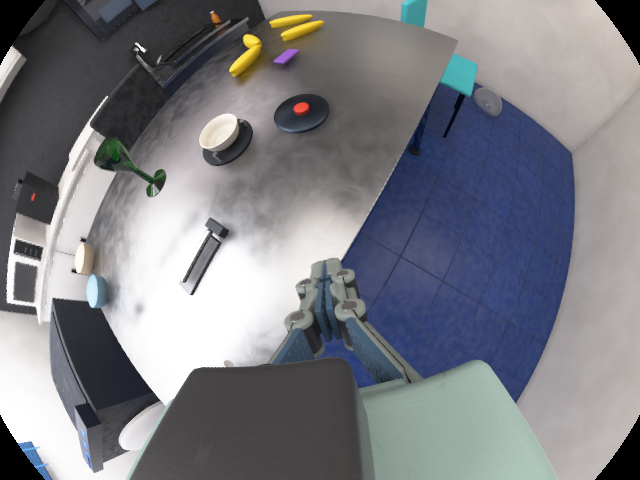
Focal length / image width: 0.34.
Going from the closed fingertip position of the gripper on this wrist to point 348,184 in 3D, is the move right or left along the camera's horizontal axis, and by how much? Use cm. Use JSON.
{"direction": "right", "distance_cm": 4.9}

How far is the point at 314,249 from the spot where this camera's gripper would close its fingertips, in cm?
23.1

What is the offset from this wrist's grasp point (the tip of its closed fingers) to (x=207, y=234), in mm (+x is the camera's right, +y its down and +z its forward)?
(-234, -44, 236)

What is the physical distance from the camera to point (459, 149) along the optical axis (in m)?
1.273

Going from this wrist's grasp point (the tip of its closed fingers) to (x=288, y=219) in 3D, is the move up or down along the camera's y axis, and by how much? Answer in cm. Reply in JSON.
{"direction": "up", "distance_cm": 7.2}

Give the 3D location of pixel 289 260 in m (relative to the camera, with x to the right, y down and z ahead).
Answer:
(-0.056, 0.038, 0.402)

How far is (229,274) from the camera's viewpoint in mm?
415

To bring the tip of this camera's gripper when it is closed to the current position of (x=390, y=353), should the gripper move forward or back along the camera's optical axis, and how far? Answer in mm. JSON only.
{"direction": "back", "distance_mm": 99}

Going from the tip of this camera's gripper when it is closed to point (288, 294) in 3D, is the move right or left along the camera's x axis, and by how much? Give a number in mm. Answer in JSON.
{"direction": "left", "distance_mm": 64}

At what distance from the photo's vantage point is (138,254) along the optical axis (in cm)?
47.6

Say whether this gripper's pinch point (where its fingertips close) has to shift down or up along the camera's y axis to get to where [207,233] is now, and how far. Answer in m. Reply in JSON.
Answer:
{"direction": "up", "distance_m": 0.046}

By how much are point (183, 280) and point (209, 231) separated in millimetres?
120

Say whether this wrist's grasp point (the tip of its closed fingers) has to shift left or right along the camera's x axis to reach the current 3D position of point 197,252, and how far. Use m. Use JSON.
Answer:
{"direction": "left", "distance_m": 0.257}

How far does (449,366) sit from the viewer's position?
3.239ft

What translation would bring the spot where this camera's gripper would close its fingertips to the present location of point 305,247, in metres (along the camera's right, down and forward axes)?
(-0.033, -0.019, 0.233)

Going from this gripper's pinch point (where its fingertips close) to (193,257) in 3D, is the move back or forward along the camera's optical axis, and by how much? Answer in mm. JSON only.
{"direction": "forward", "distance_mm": 230}

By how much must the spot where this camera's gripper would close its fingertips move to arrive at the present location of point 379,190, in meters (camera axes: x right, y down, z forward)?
(0.108, -0.128, 0.236)

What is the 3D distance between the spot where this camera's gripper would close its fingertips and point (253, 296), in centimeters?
27.4
